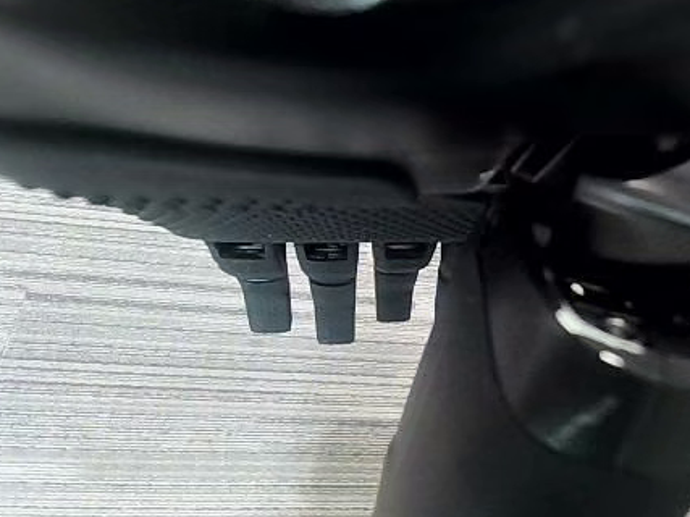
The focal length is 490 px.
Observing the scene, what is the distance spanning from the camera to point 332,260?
0.404ft

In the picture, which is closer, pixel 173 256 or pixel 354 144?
pixel 354 144

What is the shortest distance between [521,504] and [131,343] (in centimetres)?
64.6

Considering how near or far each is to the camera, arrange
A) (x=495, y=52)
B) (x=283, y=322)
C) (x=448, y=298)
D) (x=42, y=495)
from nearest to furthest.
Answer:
(x=495, y=52) → (x=448, y=298) → (x=283, y=322) → (x=42, y=495)

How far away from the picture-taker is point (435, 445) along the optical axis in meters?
0.067

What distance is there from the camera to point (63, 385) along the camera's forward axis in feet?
2.028

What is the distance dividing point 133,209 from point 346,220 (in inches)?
1.19

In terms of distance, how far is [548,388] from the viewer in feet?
0.164

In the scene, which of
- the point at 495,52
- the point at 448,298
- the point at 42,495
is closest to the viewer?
the point at 495,52

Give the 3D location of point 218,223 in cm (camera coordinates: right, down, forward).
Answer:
(-2.0, -0.5, 8.3)

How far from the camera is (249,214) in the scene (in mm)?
78

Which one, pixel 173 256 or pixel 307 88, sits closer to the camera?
pixel 307 88

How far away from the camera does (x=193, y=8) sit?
0.048 m

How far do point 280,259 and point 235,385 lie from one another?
523 mm

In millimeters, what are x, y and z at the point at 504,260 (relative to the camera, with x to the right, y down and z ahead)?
(20, 0, 58)

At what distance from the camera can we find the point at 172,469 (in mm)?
576

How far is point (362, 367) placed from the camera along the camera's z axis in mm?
610

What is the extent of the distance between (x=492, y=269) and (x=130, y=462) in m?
0.628

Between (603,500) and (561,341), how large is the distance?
21 mm

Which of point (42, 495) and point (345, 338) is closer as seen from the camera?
point (345, 338)

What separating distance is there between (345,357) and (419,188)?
1.867 ft

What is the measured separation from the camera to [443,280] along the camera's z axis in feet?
0.249

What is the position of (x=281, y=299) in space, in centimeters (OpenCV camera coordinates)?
(-1.8, 1.3, 15.1)
